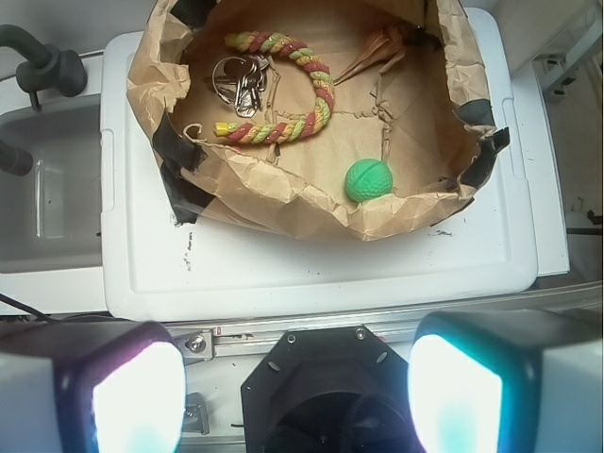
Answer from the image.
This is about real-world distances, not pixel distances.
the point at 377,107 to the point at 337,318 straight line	213 mm
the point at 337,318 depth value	307 mm
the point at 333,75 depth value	307 mm
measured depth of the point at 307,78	307 mm
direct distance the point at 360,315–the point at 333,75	241 mm
